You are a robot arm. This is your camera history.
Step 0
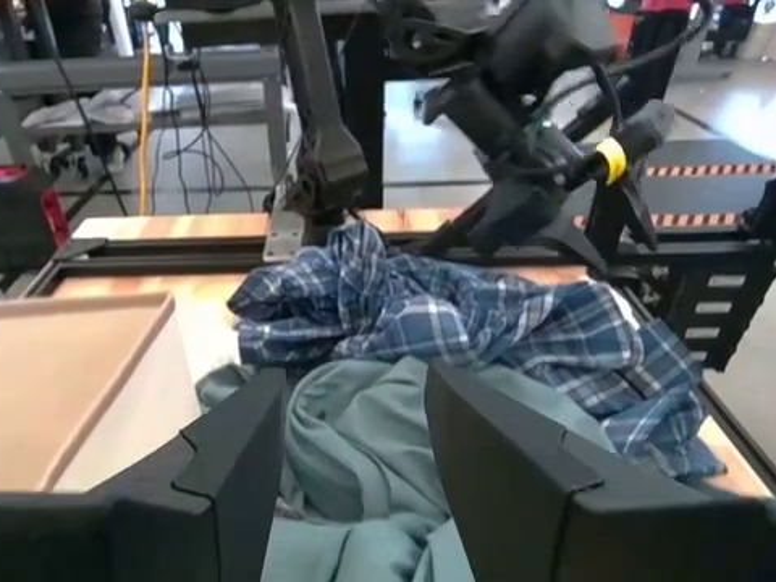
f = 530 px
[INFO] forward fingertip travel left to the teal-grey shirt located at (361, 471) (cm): 18.8
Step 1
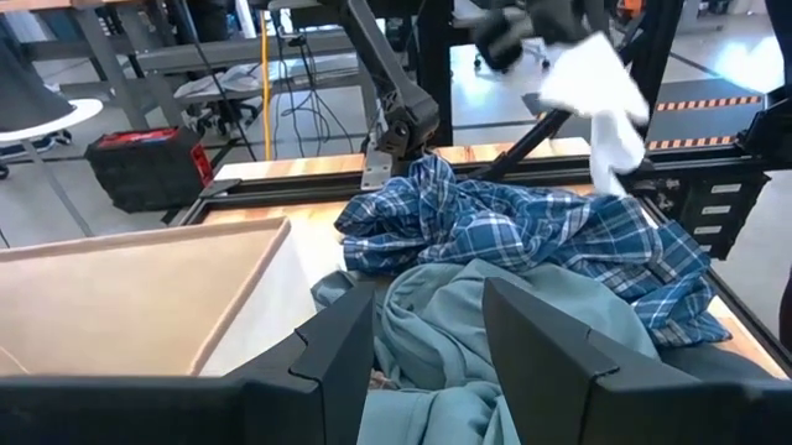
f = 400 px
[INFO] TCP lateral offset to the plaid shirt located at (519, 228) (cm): right by 11.2
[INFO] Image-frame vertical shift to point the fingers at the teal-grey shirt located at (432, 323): down
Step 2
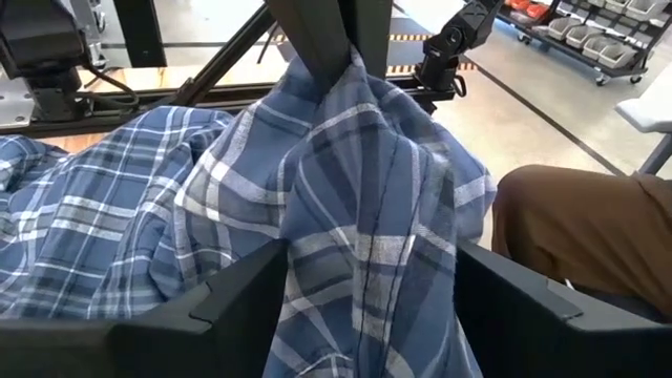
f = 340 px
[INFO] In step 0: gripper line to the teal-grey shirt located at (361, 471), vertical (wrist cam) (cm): down by 17.0
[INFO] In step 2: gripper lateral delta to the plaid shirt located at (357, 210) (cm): left by 0.5
